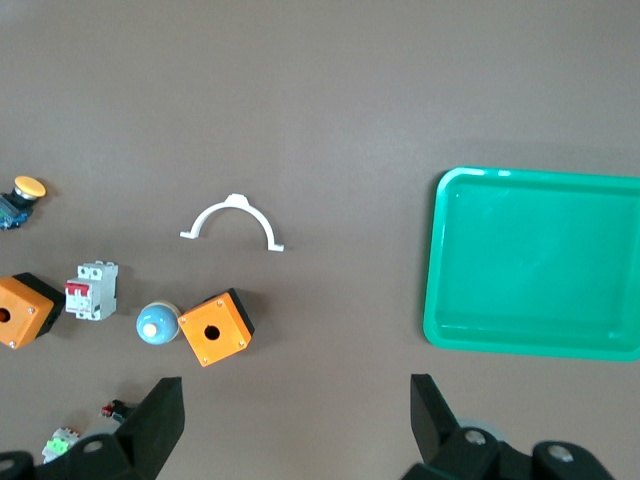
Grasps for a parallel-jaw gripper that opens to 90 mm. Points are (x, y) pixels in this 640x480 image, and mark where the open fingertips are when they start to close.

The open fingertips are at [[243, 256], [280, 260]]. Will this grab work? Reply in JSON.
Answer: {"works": false, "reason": "misses"}

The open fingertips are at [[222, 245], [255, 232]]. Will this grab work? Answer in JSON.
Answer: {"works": false, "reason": "misses"}

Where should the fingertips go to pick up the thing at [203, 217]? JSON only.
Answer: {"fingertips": [[236, 214], [239, 186]]}

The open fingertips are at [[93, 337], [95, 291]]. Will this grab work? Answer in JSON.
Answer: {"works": false, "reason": "finger_hits_object"}

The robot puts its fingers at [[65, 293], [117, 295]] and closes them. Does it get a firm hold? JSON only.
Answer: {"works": true}

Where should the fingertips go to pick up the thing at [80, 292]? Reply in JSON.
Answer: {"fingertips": [[64, 303], [119, 309]]}

